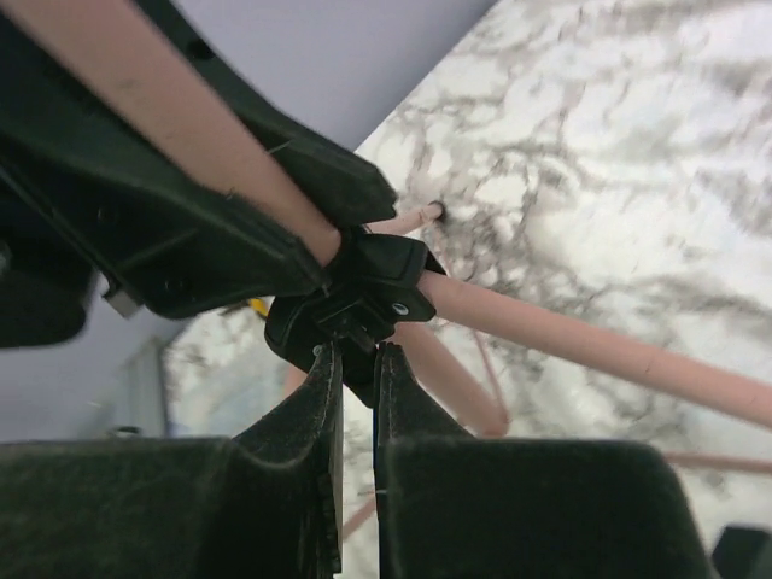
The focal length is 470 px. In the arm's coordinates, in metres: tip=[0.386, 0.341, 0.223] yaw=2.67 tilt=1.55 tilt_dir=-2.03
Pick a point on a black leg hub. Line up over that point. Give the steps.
Black leg hub: pixel (362, 302)
Spot straight below the gripper: (371, 354)
Offset right in the image ≈ 0.007 m
Offset up in the image ≈ 0.009 m
Image right, in the arm's axes = (cos(yaw), sin(yaw)) = (cos(2.67), sin(2.67)) = (-0.891, 0.454)
Image up, in the arm's axes = (-sin(yaw), cos(yaw)) = (-0.454, -0.891)
Move = offset right × image right + offset up × image up = 0.007 × (-0.891, 0.454) + 0.009 × (-0.454, -0.891) = (-0.010, -0.005) m
Goal = tip + move = (0.386, 0.341) + (-0.010, -0.005) = (0.376, 0.336) m
Length of the move = √((-0.010)² + (-0.005)²) = 0.011 m
Lined up already (within 0.02 m)? 0.011 < 0.02, so yes
